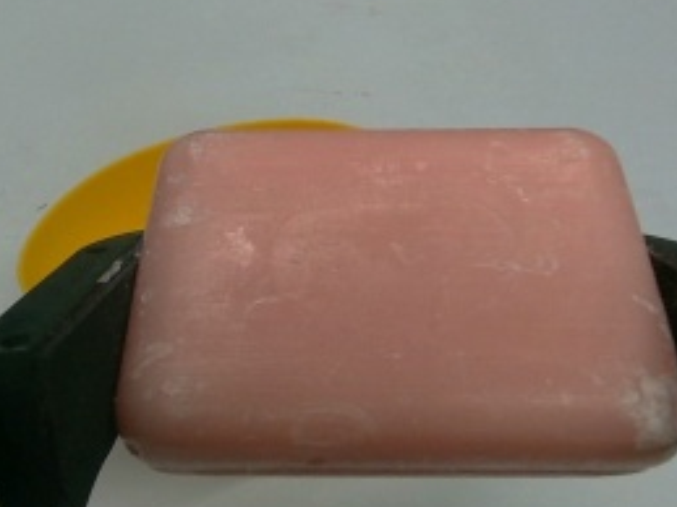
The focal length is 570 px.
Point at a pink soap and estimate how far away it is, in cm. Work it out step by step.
Position in the image: (396, 322)
Edge pixels: (137, 300), (660, 300)
Size in pixels = 660 - 137 = 523 px
Real size ~ 7.2 cm
Distance from the camera = focal length * real size / size in pixels = 570 * 7.2 / 523 = 7.8 cm
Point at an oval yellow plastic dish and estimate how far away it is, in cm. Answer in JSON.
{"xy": [100, 210], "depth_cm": 18.6}
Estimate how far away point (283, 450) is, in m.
0.070
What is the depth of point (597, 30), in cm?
33.0
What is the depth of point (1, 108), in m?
0.269
